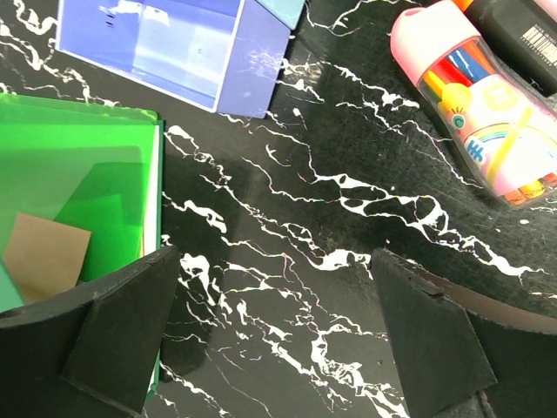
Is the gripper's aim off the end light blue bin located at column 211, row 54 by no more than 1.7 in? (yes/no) no
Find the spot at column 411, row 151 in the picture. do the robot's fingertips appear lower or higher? lower
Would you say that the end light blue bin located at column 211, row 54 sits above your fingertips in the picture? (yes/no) yes
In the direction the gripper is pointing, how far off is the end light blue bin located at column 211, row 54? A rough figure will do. 8 in
